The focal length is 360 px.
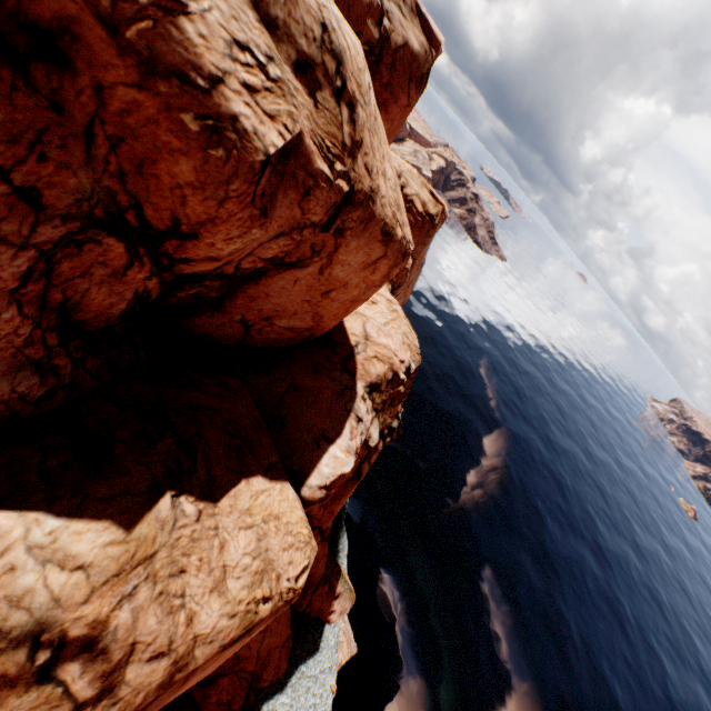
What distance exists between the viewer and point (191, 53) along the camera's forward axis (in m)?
7.14

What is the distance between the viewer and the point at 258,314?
624 inches

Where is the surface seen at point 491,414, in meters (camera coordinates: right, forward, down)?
(24.17, 63.12, 10.55)

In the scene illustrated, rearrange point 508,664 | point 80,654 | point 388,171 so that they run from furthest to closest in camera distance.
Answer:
point 508,664
point 388,171
point 80,654

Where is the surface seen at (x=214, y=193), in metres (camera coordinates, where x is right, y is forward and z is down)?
(-3.25, 8.22, -3.74)

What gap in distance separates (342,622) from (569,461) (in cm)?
6534

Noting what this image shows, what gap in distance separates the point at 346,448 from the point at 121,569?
37.0 feet

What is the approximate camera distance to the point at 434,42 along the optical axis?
62.1 feet

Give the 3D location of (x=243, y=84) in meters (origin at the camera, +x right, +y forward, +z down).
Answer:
(-2.52, 8.03, -6.11)

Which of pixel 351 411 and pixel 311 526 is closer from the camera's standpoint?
pixel 351 411

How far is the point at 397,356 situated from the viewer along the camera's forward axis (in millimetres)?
23516

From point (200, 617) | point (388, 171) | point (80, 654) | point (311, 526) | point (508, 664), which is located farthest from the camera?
point (508, 664)

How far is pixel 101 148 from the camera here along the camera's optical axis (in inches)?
286

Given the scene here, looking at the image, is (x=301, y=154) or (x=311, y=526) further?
(x=311, y=526)

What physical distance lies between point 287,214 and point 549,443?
7815 cm

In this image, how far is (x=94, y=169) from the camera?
729 cm

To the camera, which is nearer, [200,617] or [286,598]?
[200,617]

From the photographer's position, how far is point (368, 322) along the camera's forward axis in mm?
23516

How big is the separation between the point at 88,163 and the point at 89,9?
2482 mm

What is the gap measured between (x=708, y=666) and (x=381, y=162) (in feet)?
337

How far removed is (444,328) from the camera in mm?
70375

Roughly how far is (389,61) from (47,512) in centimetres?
2088

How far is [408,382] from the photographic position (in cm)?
2622
